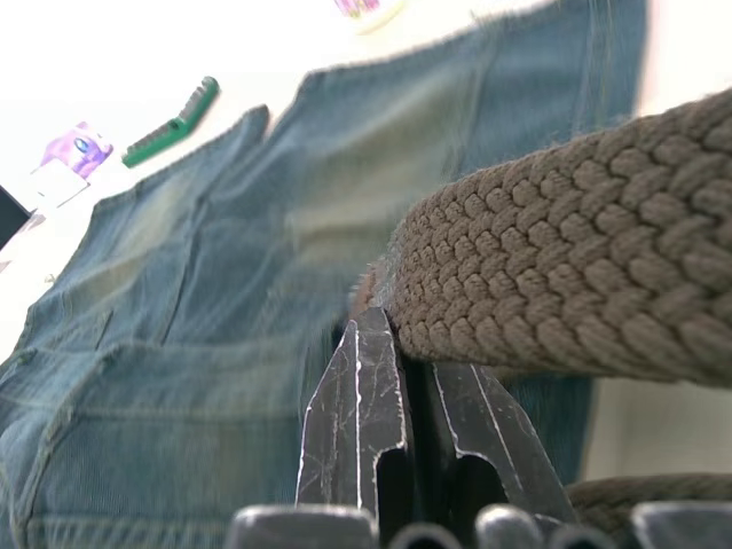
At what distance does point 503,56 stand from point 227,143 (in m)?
0.284

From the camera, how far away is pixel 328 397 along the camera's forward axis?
6.5cm

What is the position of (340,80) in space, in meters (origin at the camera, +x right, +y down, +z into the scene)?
(-0.021, -0.159, 0.368)

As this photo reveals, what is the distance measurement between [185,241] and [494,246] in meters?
0.320

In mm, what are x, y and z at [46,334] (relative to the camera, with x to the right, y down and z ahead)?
(-291, 54, 406)

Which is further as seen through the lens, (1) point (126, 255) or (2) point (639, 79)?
(1) point (126, 255)

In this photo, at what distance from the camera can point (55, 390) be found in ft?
0.979

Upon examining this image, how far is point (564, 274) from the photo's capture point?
0.057 metres

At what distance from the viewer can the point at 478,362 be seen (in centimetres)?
6.1

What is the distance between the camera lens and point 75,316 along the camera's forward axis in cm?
39.2

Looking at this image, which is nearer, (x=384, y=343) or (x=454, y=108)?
(x=384, y=343)

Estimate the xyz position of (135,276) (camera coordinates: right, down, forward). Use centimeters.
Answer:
(-18.6, 0.2, 36.2)

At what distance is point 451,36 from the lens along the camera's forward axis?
1.015 ft

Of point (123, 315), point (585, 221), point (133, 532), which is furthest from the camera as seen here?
point (123, 315)

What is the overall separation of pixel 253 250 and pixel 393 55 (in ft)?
0.619

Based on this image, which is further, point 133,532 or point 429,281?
point 133,532

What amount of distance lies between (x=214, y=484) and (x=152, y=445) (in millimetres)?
49

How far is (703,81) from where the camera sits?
18.3cm

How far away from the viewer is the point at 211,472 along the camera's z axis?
0.179m

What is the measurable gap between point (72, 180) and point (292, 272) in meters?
0.668

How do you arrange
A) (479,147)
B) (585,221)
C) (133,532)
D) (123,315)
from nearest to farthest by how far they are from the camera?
1. (585,221)
2. (133,532)
3. (479,147)
4. (123,315)

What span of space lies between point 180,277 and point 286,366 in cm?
14.9

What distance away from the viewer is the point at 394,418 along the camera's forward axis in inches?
2.37
